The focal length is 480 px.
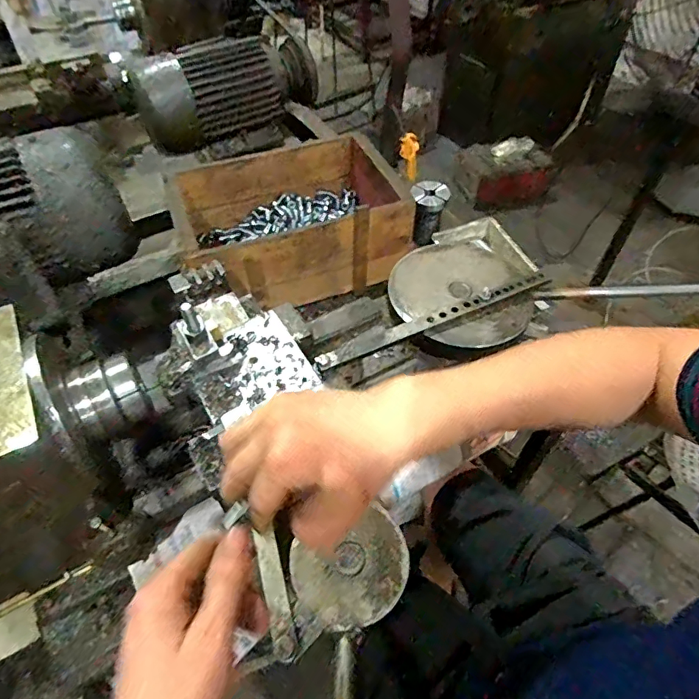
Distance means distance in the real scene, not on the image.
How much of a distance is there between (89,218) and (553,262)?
5.567 ft

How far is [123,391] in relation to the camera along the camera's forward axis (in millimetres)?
430

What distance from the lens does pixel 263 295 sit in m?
0.750

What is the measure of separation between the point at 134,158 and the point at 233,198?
0.474 m

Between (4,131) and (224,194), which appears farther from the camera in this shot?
(4,131)

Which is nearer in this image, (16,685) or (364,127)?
(16,685)

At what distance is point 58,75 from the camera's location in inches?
39.69

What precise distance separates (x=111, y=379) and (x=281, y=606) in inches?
9.51

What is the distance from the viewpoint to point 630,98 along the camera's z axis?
219.3 centimetres

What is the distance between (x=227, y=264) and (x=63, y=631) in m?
0.486

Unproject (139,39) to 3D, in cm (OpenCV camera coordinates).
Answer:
(-52.1, -76.8, 119.5)

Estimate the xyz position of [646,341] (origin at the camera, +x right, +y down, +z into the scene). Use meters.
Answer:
(0.204, -0.006, 0.331)

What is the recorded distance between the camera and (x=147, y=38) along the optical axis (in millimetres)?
1165

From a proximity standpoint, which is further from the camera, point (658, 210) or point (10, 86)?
point (658, 210)

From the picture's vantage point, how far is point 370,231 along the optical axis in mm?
733

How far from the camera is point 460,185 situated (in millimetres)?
2163

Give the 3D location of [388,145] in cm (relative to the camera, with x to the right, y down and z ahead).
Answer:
(21.8, -113.1, 267.9)

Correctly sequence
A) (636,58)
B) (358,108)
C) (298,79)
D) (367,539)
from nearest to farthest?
(367,539) < (298,79) < (636,58) < (358,108)

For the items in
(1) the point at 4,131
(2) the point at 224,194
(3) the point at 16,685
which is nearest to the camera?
(3) the point at 16,685

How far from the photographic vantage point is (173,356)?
0.567 m

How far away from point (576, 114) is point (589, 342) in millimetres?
2535

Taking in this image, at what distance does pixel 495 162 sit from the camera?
212.9 cm

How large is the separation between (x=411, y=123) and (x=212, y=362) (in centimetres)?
238.5
